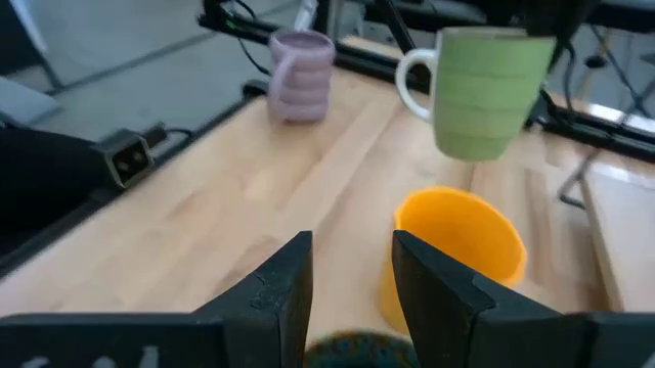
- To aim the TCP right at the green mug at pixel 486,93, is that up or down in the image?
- Up.
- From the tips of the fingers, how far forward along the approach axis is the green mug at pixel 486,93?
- 17.6 cm.
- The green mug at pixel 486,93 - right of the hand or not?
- Yep.
